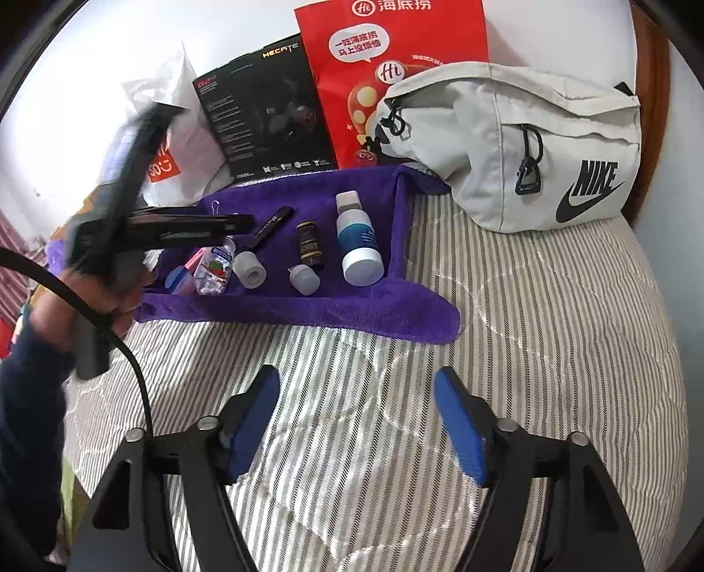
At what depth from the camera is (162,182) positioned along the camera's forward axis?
1.248 ft

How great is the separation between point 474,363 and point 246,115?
0.463m

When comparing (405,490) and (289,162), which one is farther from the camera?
(289,162)

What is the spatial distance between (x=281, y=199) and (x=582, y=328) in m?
0.399

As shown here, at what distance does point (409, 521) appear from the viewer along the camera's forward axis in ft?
0.443

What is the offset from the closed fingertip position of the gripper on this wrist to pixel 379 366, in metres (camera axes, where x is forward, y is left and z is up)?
(0.079, -0.016, -0.016)

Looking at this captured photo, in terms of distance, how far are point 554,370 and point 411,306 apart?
5.28 inches

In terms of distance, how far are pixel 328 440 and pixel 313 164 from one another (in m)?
0.401

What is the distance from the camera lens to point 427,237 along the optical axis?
281 millimetres

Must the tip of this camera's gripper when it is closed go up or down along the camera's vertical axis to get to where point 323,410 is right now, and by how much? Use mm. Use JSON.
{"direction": "down", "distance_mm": 49}

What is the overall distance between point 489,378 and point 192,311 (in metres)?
0.294

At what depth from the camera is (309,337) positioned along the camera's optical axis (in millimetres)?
235

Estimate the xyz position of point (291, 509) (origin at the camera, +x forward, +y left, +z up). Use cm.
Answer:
(15.0, 4.9, -15.4)

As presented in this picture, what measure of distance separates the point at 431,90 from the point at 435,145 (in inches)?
2.36

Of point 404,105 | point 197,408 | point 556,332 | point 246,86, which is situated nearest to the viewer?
point 556,332

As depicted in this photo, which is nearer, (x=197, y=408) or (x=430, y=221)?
(x=197, y=408)

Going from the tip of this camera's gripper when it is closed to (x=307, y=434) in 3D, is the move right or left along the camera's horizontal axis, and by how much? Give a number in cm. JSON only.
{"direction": "left", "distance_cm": 3.9}

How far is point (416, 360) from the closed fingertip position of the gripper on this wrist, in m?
0.089

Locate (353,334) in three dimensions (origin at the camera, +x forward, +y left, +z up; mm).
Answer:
(228, 4, -29)

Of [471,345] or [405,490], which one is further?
[471,345]

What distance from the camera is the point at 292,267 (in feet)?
0.933

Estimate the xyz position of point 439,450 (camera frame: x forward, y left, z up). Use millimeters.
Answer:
(162, -57, -105)

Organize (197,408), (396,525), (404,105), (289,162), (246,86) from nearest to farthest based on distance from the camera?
(396,525), (197,408), (404,105), (246,86), (289,162)

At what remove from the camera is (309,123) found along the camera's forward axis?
13.47 inches

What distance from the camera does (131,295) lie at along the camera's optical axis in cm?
16.3

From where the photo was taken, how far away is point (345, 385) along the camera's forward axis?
20.5cm

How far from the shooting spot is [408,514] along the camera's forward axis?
5.44 inches
